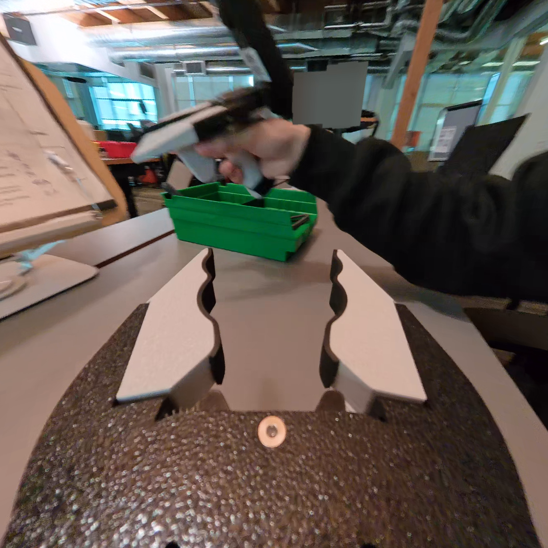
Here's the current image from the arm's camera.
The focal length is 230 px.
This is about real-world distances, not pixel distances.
spatial distance point [195, 138] to point [437, 80]	7.178m.
shallower of point [131, 137] and point [438, 197]	Point [438, 197].
point [103, 7] distance from viewpoint	4.341m.
